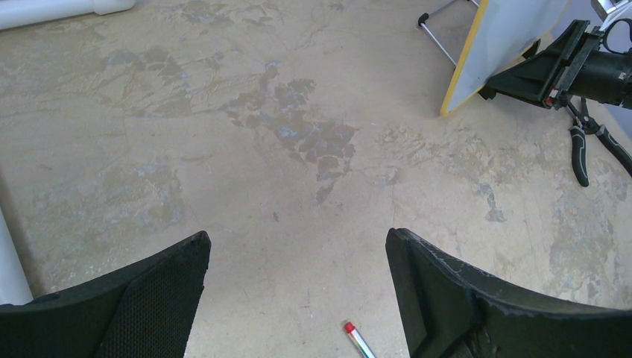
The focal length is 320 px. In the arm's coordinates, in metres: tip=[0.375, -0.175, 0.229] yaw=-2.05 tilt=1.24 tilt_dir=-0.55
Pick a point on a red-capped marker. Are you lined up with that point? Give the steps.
Red-capped marker: at (358, 339)
Going straight down, the gripper lands at: (268, 278)
Offset right in the picture ~ 0.098 m
Offset up in the picture ~ -0.061 m
Picture right, in the arm's axes = (cos(yaw), sin(yaw)) = (cos(-2.05), sin(-2.05)) = (-0.461, -0.887)
Picture up, in the arm's axes = (-sin(yaw), cos(yaw)) = (0.887, -0.461)
Move = offset right * picture right + offset up * picture up = 0.098 * (-0.461, -0.887) + (-0.061) * (0.887, -0.461) = (-0.099, -0.059) m
Goal = tip + move = (0.375, -0.175) + (-0.099, -0.059) = (0.276, -0.234) m
Distance to move = sqrt((-0.099)**2 + (-0.059)**2) = 0.115 m
Lined up (within 0.02 m)? 0.115 >= 0.02, so no
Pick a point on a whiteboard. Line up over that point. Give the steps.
Whiteboard: at (507, 30)
Going straight down, the gripper lands at: (268, 278)
Offset right in the picture ~ 0.278 m
Offset up in the picture ~ 0.303 m
Picture right, in the arm's axes = (cos(yaw), sin(yaw)) = (cos(-2.05), sin(-2.05)) = (-0.461, -0.887)
Picture up, in the arm's axes = (-sin(yaw), cos(yaw)) = (0.887, -0.461)
Move = offset right * picture right + offset up * picture up = 0.278 * (-0.461, -0.887) + 0.303 * (0.887, -0.461) = (0.141, -0.386) m
Goal = tip + move = (0.375, -0.175) + (0.141, -0.386) = (0.516, -0.561) m
Distance to move = sqrt(0.141**2 + (-0.386)**2) = 0.411 m
Lined up already (within 0.02 m)? 0.411 >= 0.02, so no
